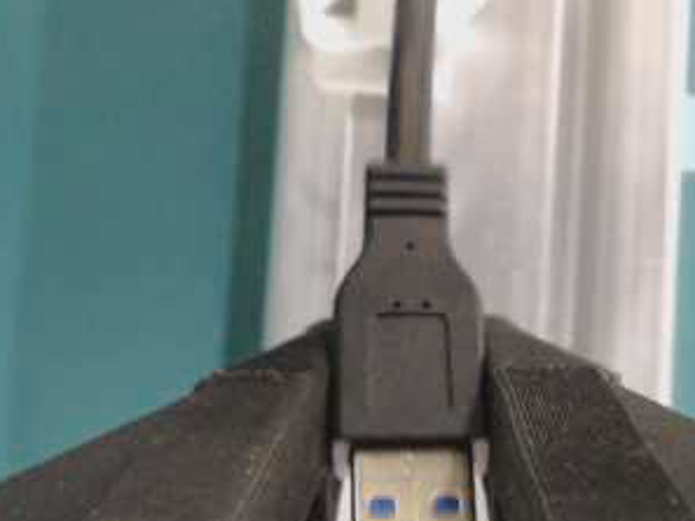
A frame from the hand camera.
Please estimate how far pixel (x=665, y=512) lies from pixel (x=363, y=96).
A. 5.7 inches
B. 9.9 inches
C. 3.2 inches
Answer: A
Please estimate how far pixel (x=111, y=143) lies from pixel (x=169, y=164).
A. 1.8 inches
B. 0.4 inches
C. 0.9 inches
Answer: B
Please estimate how far pixel (x=90, y=171) lies from pixel (x=686, y=136).
A. 1.1 inches
B. 3.9 inches
C. 0.6 inches
D. 2.0 inches
Answer: B
How much distance separates the camera from pixel (x=665, y=512)?
A. 3.6 inches
B. 1.0 inches
C. 1.9 inches
Answer: A
What's the z-distance of pixel (x=57, y=297) from the camera?
A. 41.3 inches
B. 20.0 inches
C. 9.7 inches
Answer: C
Range to pixel (x=90, y=171)?
A. 2.9 inches
B. 1.6 inches
C. 5.4 inches
D. 9.8 inches
Answer: D
